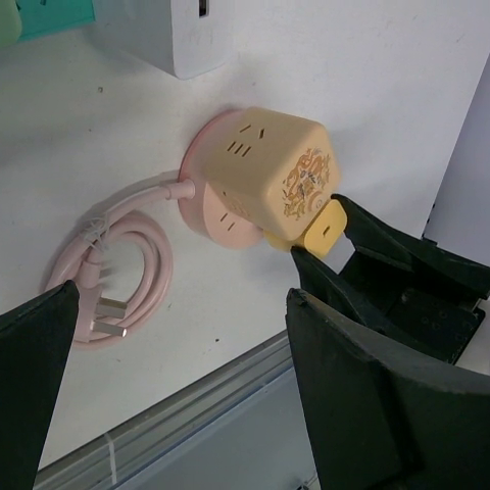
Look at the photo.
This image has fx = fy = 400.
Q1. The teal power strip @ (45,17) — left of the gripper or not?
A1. Yes

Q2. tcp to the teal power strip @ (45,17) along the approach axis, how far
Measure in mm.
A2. 93 mm

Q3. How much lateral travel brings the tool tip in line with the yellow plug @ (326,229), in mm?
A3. Right: 94 mm

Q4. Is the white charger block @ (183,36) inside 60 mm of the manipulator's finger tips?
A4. No

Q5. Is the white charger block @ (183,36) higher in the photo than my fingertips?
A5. Yes

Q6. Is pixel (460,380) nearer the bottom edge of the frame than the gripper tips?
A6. Yes

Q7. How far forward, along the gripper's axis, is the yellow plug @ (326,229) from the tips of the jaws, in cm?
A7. 10.5 cm

